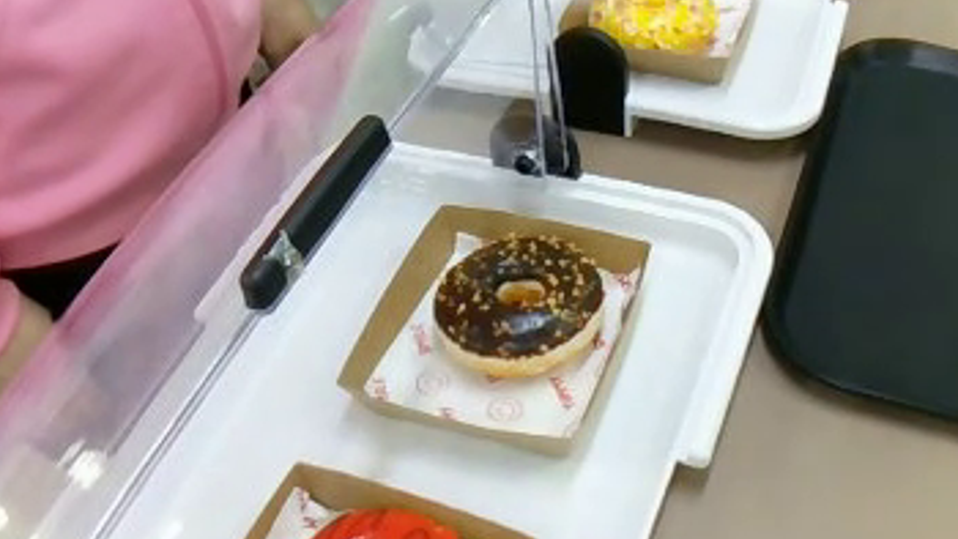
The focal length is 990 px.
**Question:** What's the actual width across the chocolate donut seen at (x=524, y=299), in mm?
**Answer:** ~93 millimeters

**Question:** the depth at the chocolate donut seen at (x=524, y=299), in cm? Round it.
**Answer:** ~54 centimeters

